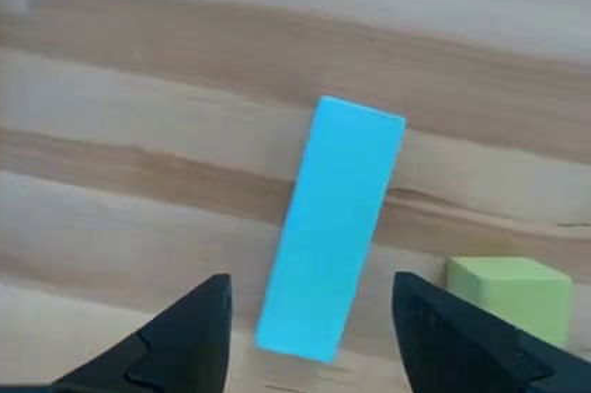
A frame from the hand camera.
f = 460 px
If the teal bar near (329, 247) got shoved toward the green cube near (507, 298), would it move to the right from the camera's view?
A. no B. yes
B. yes

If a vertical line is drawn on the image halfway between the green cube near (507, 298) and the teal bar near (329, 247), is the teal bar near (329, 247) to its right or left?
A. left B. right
A. left

